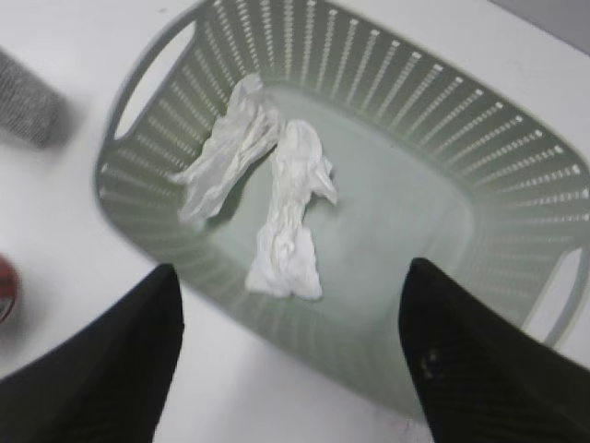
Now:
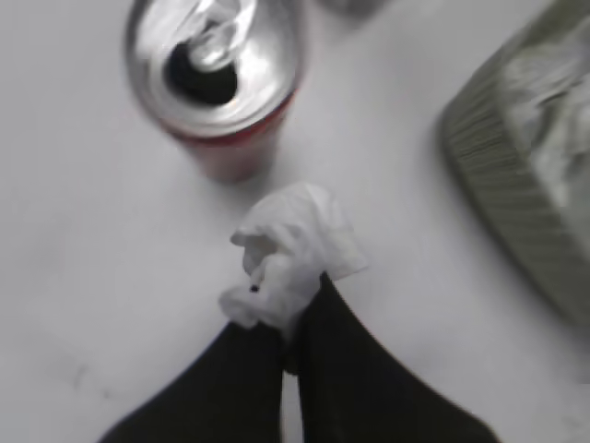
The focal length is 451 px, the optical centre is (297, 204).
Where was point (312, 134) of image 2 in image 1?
[53, 283]
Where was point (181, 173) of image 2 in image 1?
out of view
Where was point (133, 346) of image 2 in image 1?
out of view
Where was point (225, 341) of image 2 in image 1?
on the gripper
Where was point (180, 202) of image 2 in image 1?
out of view
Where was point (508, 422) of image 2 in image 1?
out of view
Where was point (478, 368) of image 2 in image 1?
out of view
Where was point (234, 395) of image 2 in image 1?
on the gripper
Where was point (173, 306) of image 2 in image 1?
out of view
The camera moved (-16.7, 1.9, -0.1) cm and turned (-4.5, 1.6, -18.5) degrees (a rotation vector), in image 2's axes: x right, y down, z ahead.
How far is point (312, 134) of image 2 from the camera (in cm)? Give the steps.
In image 1: (53, 283)
Lens distortion: small
With the camera's turn undone = (53, 283) rotated by (4.5, -1.6, 18.5) degrees = (31, 164)
Disparity in x = 31 − 312 = -281 px
Pixels from centre = 31 − 297 = -266 px
Depth = (focal length × move right − pixels from centre × move ahead) / disparity = (451 × (-16.7) − (-266) × (-0.1)) / (-281) = (-7531.7 − 26.6) / (-281) = -7558.3 / (-281) = 26.9 cm
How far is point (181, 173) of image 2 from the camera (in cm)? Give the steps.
In image 1: out of view, so can't triangulate
Estimated depth ≈ 27.1 cm
